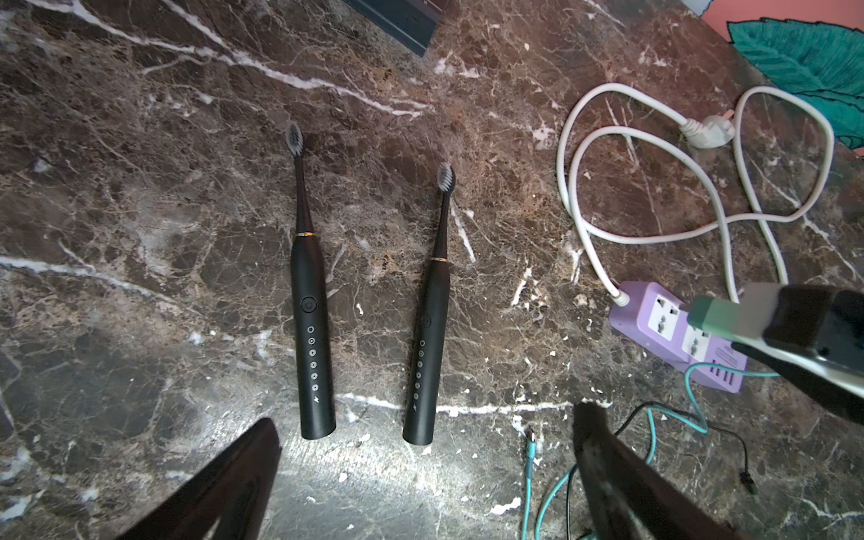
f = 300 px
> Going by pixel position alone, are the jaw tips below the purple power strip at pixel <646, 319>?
yes
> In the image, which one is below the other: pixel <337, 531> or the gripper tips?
pixel <337, 531>
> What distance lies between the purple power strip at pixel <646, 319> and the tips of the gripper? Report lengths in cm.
about 28.9 centimetres
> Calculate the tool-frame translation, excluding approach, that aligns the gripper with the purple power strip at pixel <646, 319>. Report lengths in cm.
right: 21.3 centimetres / down: 8.9 centimetres
